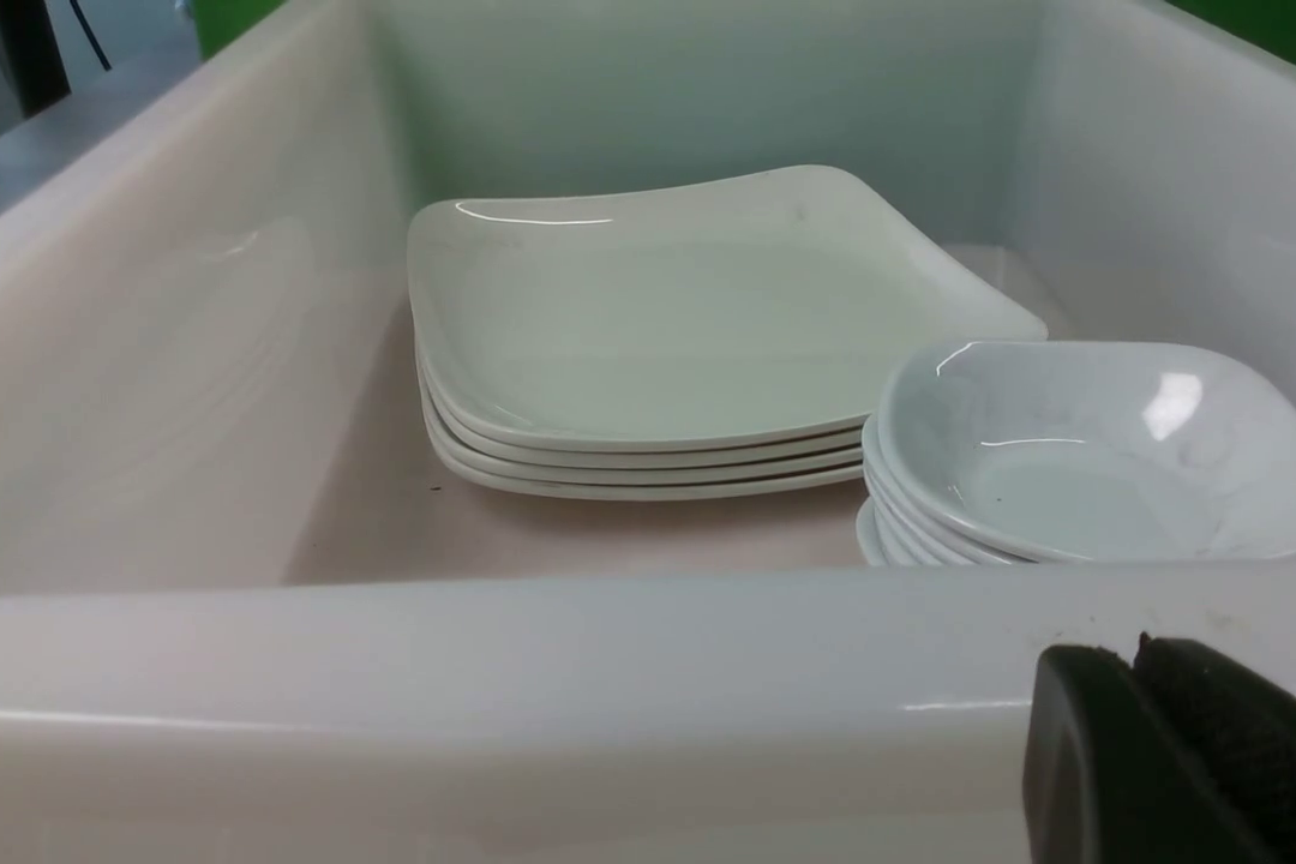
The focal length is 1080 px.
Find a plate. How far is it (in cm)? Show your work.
Pixel: (695, 316)
Edges: (420, 340), (987, 285)
Size in pixels = √((987 - 420)² + (340 - 285)²) = 570 px
True size ≈ 23.4 cm
Depth = focal length · true size / size in pixels = 1080 · 23.4 / 570 = 44.3 cm
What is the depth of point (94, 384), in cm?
27.7
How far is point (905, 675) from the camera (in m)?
0.127
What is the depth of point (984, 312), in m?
0.442
